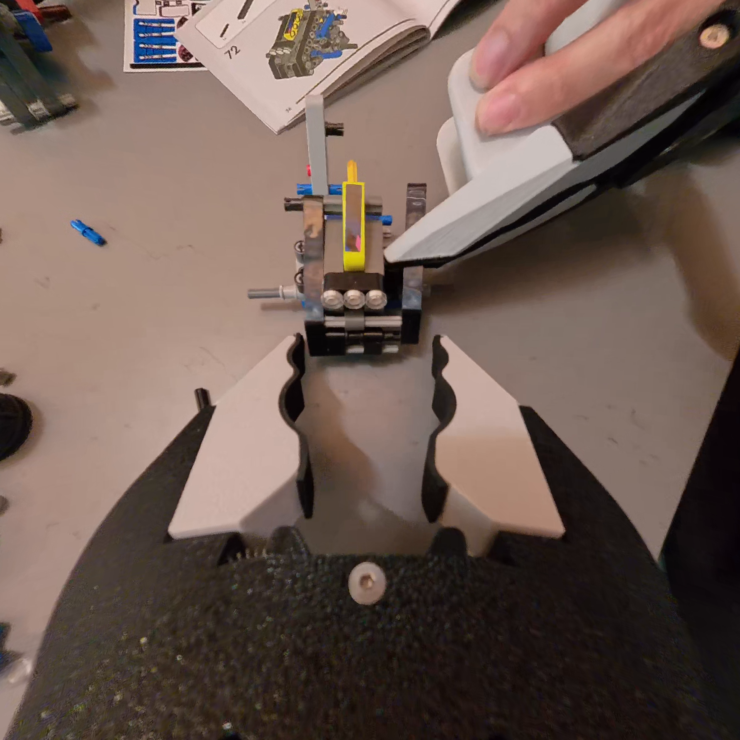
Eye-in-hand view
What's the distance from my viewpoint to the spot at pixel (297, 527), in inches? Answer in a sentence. The estimated depth of the spot at pixel (297, 527) from the camera is 5.2 inches.
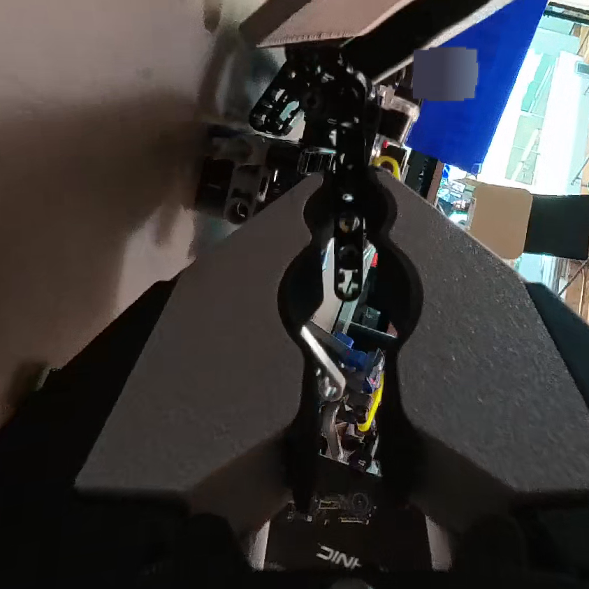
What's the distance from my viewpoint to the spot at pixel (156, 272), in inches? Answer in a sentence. The estimated depth of the spot at pixel (156, 272) from the camera is 5.5 inches.
